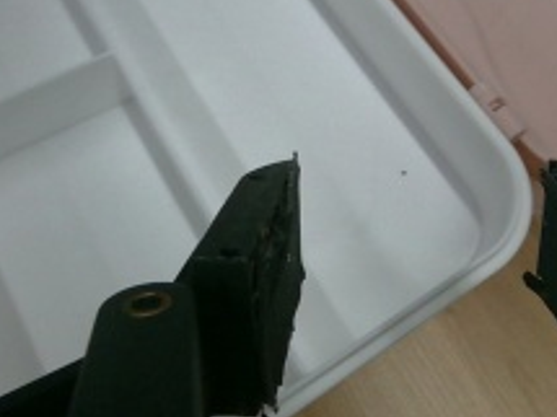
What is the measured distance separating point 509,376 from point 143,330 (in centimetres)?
22.7

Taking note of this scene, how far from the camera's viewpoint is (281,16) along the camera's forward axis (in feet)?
0.639

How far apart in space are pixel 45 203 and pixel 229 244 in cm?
13.2

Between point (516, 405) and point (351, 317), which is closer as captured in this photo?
point (351, 317)

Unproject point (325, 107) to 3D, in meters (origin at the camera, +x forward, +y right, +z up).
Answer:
(0.183, 0.016, 0.033)

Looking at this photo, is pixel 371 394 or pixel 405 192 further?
pixel 371 394

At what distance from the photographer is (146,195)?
18.7 cm

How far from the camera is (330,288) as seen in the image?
0.550ft

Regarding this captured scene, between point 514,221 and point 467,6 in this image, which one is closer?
point 514,221

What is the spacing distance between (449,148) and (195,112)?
82 millimetres

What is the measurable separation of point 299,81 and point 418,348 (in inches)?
5.47

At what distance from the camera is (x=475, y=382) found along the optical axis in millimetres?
249

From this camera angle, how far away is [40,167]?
0.634 ft

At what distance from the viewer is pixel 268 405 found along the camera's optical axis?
0.256ft

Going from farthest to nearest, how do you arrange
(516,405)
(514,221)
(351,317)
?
(516,405) > (351,317) > (514,221)

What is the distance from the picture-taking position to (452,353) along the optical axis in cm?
25.4

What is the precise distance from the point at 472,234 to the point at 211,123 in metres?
0.090

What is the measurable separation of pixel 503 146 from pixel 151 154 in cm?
11.0

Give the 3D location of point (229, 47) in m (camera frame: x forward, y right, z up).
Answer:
(0.193, -0.016, 0.055)

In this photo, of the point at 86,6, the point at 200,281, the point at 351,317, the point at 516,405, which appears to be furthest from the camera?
the point at 516,405

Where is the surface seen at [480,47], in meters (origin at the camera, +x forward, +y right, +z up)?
(0.210, 0.080, 0.064)

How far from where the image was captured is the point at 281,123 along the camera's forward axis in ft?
0.602

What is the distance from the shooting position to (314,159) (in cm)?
17.9
